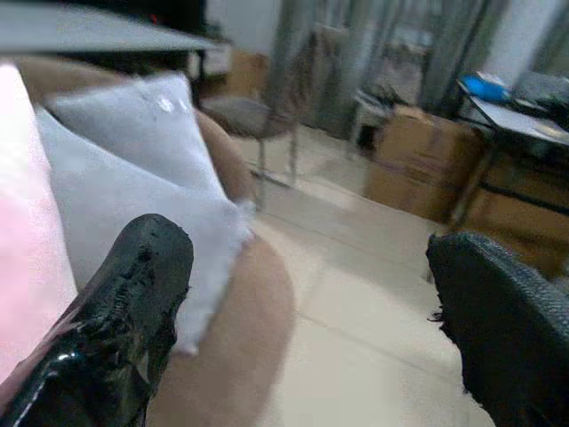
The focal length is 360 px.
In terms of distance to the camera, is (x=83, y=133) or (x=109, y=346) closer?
(x=109, y=346)

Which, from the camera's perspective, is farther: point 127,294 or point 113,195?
point 113,195

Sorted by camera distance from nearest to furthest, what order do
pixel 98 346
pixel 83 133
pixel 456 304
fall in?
pixel 98 346 → pixel 456 304 → pixel 83 133

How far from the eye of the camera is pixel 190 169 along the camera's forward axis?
733 mm

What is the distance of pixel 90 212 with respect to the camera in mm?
538

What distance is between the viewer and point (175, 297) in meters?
0.089

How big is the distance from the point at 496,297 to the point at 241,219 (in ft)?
1.648

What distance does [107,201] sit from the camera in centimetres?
54.6

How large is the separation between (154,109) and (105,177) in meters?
0.221

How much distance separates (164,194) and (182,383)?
0.941ft

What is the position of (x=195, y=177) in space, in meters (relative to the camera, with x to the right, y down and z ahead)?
(-0.182, -0.066, 0.735)

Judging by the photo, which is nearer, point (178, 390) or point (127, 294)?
point (127, 294)

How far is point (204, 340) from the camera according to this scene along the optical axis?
0.599 meters

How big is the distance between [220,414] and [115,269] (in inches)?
21.56

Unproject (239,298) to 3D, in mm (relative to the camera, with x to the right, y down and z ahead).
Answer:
(-87, 170, 697)

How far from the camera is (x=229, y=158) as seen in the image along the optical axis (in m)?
0.890

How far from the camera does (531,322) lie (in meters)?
0.066

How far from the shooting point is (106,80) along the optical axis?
827 mm

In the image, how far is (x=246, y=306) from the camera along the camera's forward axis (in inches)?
27.15

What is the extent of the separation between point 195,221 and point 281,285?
0.311m

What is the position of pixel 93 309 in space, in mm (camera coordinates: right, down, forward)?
(-32, 17, 61)

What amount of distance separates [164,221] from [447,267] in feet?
0.247

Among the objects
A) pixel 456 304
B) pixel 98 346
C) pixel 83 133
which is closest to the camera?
pixel 98 346
